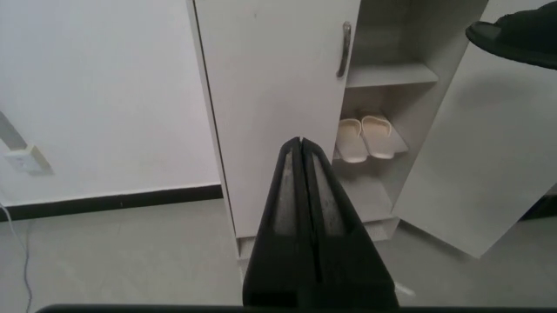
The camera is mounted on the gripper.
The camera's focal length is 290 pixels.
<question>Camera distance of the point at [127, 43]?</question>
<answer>718 millimetres</answer>
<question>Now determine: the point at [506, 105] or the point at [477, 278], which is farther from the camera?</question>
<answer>the point at [477, 278]</answer>
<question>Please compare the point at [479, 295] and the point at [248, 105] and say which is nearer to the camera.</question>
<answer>the point at [248, 105]</answer>
